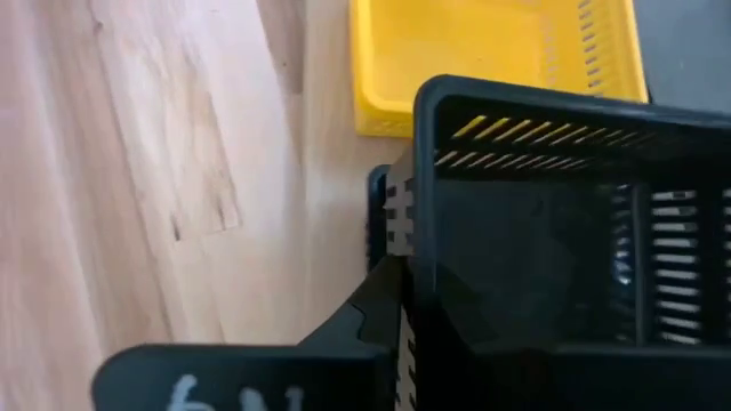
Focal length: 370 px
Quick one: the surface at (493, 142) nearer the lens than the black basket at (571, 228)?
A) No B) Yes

B

